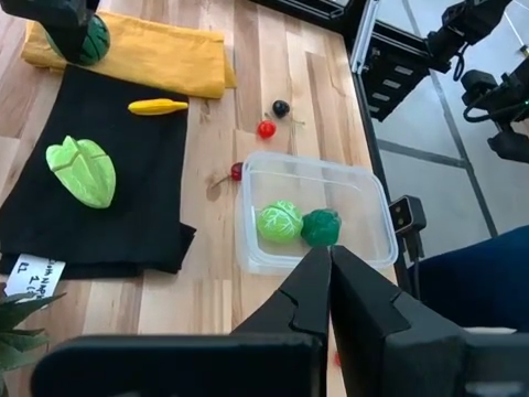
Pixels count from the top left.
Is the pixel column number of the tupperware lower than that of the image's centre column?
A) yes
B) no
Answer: B) no
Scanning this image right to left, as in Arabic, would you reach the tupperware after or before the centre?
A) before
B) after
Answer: A) before
